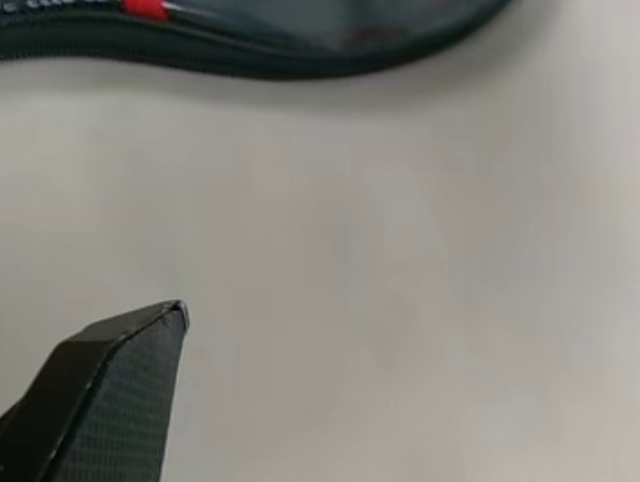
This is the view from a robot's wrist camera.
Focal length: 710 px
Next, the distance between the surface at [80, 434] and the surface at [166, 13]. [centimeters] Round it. 16
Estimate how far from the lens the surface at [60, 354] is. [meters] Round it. 0.08
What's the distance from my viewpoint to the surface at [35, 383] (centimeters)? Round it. 7
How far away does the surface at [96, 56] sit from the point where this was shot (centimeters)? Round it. 21
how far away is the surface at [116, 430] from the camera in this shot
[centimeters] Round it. 8
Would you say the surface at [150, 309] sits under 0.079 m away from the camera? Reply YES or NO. NO
